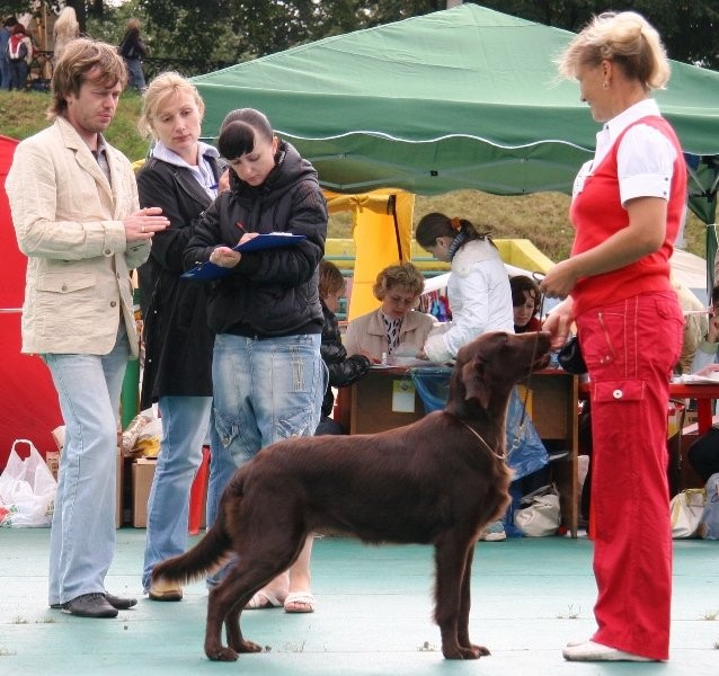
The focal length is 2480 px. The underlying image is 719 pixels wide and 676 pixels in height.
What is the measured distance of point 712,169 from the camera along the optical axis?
18.4m

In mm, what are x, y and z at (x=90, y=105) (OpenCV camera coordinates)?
(-1025, -887, 9451)

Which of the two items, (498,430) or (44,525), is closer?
(498,430)

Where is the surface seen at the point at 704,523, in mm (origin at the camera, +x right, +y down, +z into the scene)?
(2063, 1107, 14803)

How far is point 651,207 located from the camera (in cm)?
737

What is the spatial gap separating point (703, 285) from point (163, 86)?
73.5ft

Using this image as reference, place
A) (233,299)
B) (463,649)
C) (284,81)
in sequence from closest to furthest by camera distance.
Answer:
1. (463,649)
2. (233,299)
3. (284,81)

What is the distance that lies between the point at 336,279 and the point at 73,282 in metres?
6.38

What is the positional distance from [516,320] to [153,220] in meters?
6.36

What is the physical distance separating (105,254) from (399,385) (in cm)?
594

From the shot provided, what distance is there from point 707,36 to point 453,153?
34489 millimetres

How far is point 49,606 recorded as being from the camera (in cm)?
981

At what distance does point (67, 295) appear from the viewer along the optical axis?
9340mm

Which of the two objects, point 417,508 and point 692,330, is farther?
point 692,330

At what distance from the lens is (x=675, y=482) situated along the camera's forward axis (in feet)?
52.6

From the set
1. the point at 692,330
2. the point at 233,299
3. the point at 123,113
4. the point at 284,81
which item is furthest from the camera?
the point at 123,113

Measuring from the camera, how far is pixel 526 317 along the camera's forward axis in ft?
50.8

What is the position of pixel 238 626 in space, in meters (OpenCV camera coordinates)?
(-0.40, 0.96, 8.23)

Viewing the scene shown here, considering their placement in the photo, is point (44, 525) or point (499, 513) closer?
point (499, 513)

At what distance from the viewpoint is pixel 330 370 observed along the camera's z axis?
14.4 metres

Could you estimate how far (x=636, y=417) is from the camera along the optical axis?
7630 millimetres

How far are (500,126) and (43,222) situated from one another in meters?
5.58

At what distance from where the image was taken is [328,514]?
321 inches
